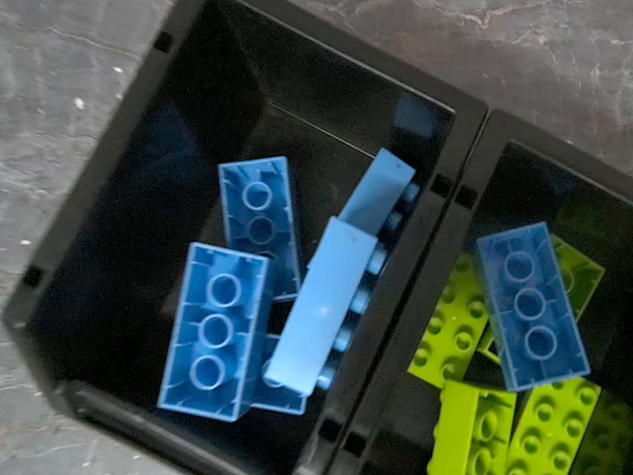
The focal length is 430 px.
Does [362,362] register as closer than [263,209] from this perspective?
Yes

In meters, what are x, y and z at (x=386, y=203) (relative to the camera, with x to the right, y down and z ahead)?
(0.033, -0.014, 0.197)

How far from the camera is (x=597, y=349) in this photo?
194 millimetres

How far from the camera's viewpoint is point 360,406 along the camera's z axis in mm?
139

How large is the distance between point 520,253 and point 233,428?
15.5 cm

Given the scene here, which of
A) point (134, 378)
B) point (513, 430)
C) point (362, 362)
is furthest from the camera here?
point (134, 378)

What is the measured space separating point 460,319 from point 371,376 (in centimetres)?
7.9

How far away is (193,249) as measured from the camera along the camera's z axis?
188mm

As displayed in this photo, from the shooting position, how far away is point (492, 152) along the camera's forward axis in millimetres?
148

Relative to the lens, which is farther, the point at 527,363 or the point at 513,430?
the point at 513,430

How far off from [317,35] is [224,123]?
7.2 cm

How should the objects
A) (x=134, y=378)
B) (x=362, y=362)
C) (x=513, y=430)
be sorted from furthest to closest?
(x=134, y=378) > (x=513, y=430) > (x=362, y=362)

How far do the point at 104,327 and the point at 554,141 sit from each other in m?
0.197

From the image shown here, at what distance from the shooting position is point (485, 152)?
0.148m

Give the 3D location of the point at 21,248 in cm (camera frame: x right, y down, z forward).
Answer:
(-14.9, 0.8, 26.1)

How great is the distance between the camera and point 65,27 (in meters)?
0.282

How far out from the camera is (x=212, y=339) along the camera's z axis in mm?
186

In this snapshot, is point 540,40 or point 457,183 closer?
point 457,183

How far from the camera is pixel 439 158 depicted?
0.152 m

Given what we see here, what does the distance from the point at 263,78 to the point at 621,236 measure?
7.12 inches

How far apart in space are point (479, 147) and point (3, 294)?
9.84 inches

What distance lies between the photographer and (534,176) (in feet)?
0.516

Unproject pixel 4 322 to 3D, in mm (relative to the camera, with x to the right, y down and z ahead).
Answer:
(-102, 29, 167)
